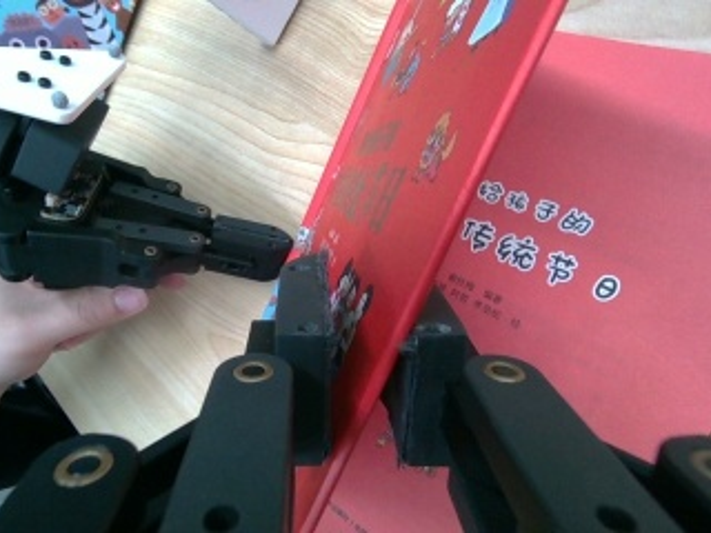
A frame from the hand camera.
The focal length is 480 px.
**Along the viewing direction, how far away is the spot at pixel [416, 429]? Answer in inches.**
2.9 in from the camera.

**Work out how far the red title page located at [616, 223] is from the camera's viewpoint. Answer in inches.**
I'd say 7.4 in.

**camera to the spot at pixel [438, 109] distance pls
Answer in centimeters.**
The depth is 9.5 cm.

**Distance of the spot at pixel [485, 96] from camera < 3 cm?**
No

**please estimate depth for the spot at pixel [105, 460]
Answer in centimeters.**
The spot at pixel [105, 460] sits about 5.1 cm away.

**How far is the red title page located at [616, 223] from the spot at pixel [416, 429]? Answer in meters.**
I'd say 0.147 m.

